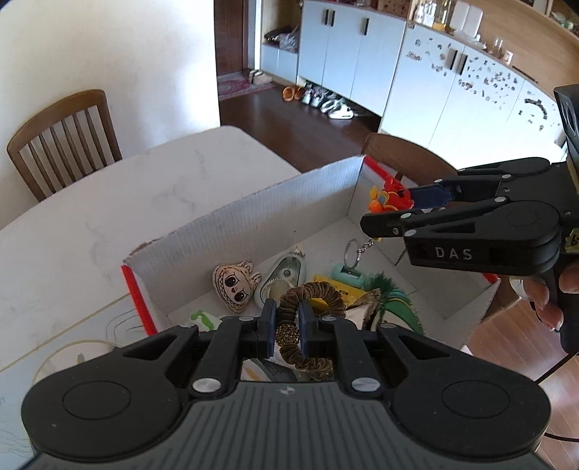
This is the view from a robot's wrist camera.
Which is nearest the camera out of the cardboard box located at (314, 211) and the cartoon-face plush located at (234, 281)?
cartoon-face plush

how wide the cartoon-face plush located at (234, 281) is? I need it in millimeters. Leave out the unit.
46

